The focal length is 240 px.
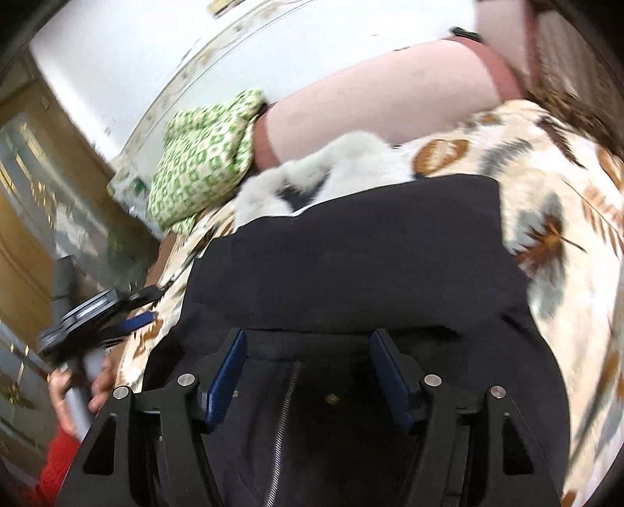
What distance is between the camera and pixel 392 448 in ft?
0.419

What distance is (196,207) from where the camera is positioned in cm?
71.4

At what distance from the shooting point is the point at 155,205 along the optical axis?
741 millimetres

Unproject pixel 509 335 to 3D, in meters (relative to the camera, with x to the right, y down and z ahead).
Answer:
(0.154, 0.051, 0.130)

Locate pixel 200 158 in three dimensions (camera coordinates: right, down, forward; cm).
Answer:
(-30.3, -30.8, 57.3)

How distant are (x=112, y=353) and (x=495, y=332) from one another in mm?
880

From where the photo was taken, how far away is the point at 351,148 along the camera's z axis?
0.350 m

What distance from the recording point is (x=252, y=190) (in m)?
0.451

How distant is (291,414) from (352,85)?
668mm

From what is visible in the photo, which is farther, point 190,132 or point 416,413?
point 190,132

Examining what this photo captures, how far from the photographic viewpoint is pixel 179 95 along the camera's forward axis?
2.326ft

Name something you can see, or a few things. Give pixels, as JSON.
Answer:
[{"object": "wooden cabinet", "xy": [23, 233]}, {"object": "coat", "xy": [351, 249]}]

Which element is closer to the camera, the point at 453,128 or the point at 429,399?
the point at 429,399

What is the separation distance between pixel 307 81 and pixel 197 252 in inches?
27.03

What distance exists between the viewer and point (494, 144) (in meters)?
0.296

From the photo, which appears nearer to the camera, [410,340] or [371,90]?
[410,340]

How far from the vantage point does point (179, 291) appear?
53.7 cm

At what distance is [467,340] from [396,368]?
0.356 ft
